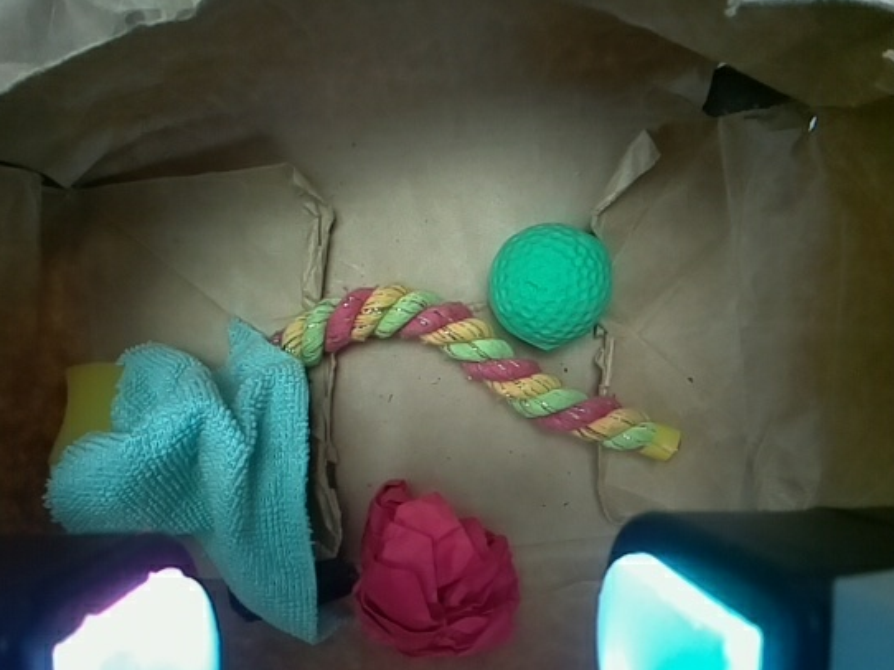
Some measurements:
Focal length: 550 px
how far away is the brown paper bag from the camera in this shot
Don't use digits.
Nineteen centimetres.

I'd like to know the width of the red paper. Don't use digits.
Six centimetres.

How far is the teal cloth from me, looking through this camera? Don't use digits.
Fifteen centimetres.

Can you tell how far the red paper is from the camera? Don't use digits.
Eighteen centimetres.

